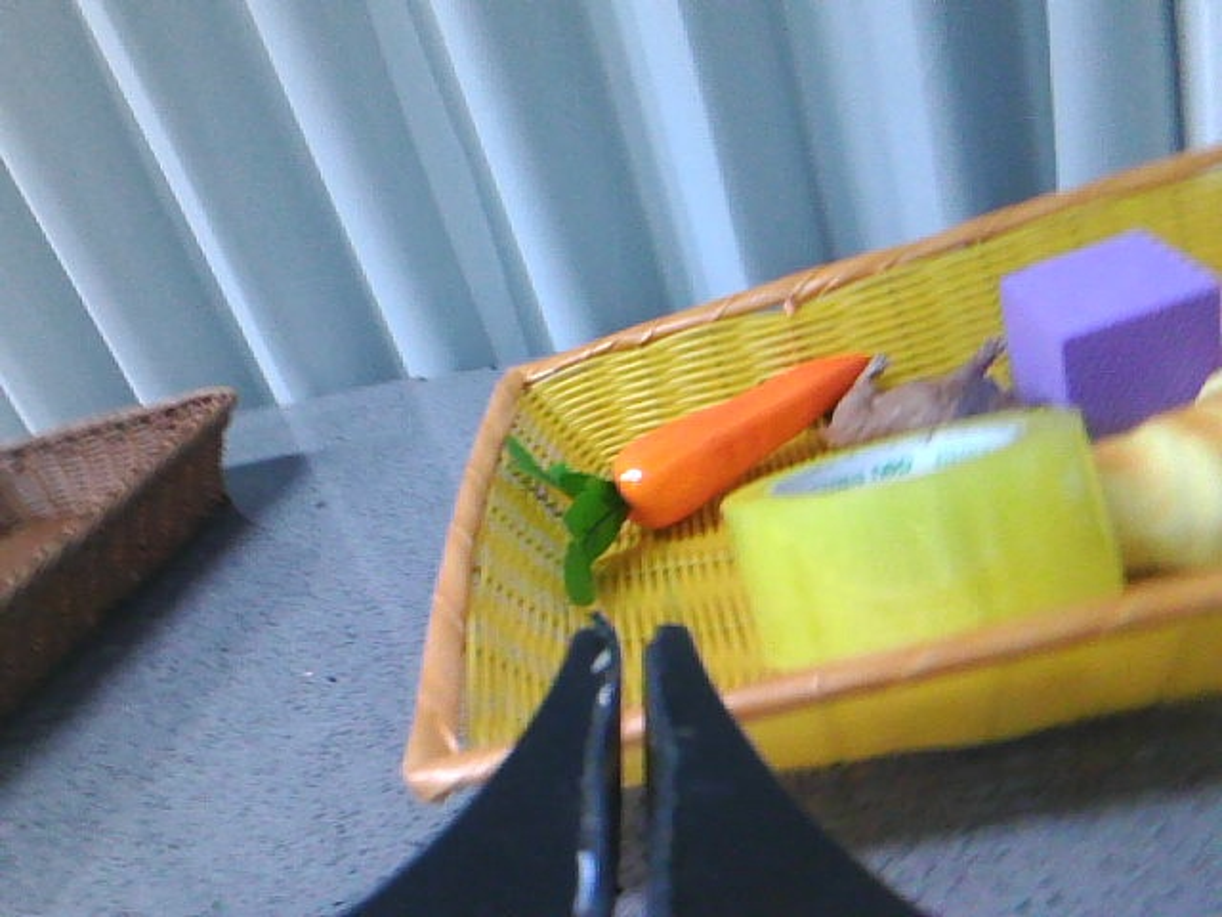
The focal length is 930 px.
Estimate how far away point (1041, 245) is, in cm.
44.7
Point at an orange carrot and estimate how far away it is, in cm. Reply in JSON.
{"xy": [743, 440], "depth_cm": 41.7}
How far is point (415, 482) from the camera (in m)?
0.579
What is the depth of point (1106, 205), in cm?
44.1
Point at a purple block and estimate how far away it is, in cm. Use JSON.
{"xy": [1108, 325], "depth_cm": 34.7}
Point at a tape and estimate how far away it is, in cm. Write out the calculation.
Position in the image: (927, 533)
Endpoints: (745, 584), (1103, 490)
Apparent span = √((1103 - 745)² + (584 - 490)²) = 370 px
Actual span ≈ 10.1 cm
Depth = focal length × actual span / apparent span = 930 × 10.1 / 370 = 25.4 cm
